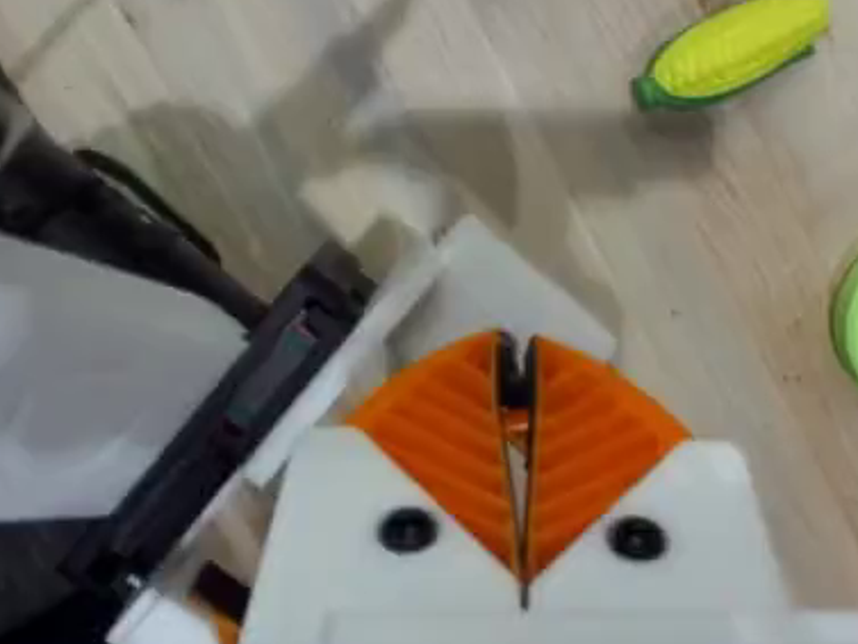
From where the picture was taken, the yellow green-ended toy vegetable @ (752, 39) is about 35.3 cm away.
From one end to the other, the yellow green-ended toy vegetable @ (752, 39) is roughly 9.2 cm.
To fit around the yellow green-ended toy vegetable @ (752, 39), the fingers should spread 3.3 cm.
